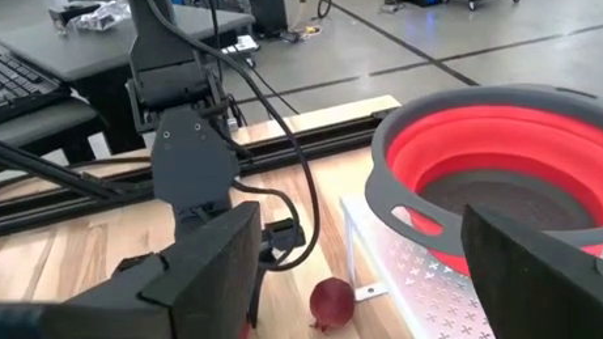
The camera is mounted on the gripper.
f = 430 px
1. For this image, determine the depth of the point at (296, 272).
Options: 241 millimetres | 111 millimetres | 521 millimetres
521 millimetres
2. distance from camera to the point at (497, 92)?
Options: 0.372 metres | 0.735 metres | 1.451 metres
0.372 metres
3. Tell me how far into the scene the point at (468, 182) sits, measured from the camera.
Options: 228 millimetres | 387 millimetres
387 millimetres
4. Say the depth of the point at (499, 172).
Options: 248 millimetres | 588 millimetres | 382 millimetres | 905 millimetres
382 millimetres
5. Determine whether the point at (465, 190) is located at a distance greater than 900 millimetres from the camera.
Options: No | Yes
No
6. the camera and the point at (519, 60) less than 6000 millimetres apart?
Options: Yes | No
Yes
